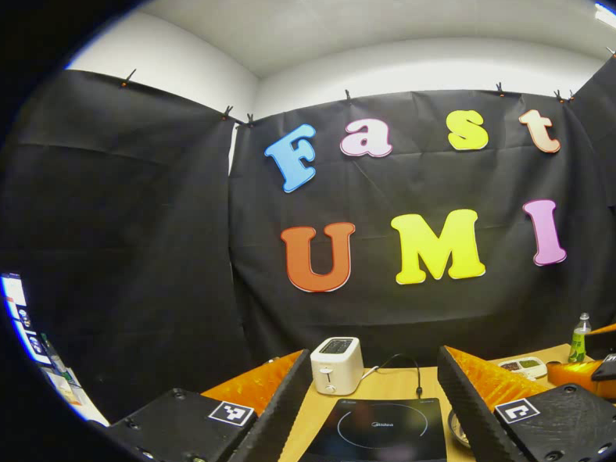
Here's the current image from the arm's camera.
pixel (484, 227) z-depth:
76.7 centimetres.
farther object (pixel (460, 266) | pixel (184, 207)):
Pixel (184, 207).
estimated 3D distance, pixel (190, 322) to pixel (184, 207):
50.2 centimetres.
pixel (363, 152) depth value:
102.2 centimetres.
